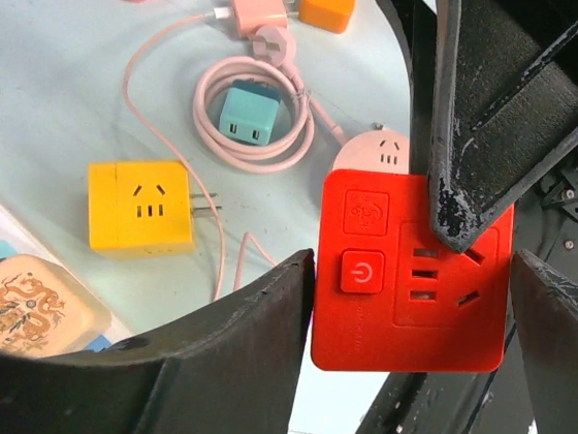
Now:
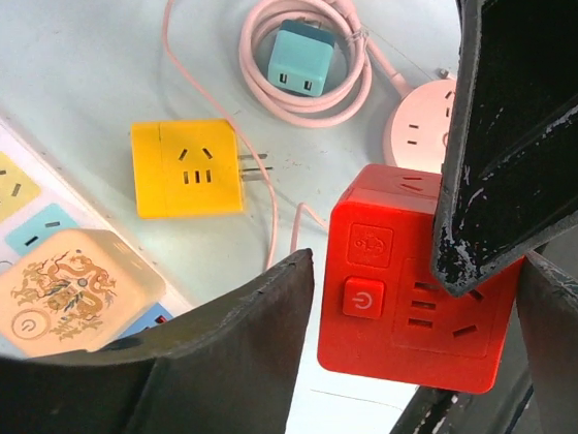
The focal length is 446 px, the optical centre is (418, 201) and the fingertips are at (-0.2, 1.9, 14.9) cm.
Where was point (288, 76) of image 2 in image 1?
[238, 127]
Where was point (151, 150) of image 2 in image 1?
[106, 186]
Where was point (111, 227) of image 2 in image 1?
[60, 263]
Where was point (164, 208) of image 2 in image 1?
[116, 239]
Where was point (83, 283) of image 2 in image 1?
[31, 305]
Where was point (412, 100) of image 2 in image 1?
[350, 148]
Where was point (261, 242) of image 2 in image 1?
[208, 278]
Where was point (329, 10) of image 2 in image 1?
[276, 72]
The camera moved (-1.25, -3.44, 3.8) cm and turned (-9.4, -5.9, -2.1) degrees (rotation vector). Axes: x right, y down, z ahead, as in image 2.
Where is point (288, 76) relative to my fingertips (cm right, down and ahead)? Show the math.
In image 1: (238, 127)
Lens distortion: small
With the camera's turn undone = (238, 127) rotated by (9.4, 5.9, 2.1) degrees = (287, 47)
Shift in y = 47 − 76 = -29 px
Pixels from centre = 47 − 201 = -154 px
Depth = (focal length × move down − pixels from centre × move ahead) ÷ shift = (446 × (-3.44) − (-154) × 3.8) ÷ (-29) = (-1534.24 − (-585.2)) ÷ (-29) = -949.04 ÷ (-29) = 32.7 cm
Right of the camera = (x − centre x) × depth ÷ focal length = (288 − 418) × 32.7 ÷ 446 = -9.5 cm
Down from the camera = (y − centre y) × depth ÷ focal length = (76 − 201) × 32.7 ÷ 446 = -9.2 cm
From the fingertips = (right, down, depth) − fingertips = (-9.5, -9.2, 32.7) − (-0.2, 1.9, 14.9) = (-9.3, -11.1, 17.8) cm
If I closed now, would that point be between the fingertips? no
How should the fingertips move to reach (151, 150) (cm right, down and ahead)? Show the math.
In image 1: (106, 186)
Lens distortion: small
With the camera's turn undone = (106, 186) rotated by (9.4, 5.9, 2.1) degrees = (167, 105)
Shift in y = 105 − 150 = -45 px
Pixels from centre = 105 − 201 = -96 px
Depth = (focal length × move down − pixels from centre × move ahead) ÷ shift = (446 × (-3.44) − (-96) × 3.8) ÷ (-45) = (-1534.24 − (-364.8)) ÷ (-45) = -1169.44 ÷ (-45) = 26.0 cm
Right of the camera ≈ -15.7 cm
Down from the camera ≈ -3.0 cm
From the fingertips = (right, down, depth) − fingertips = (-15.7, -3.0, 26.0) − (-0.2, 1.9, 14.9) = (-15.5, -4.9, 11.1) cm
If I closed now, would that point be between the fingertips? no
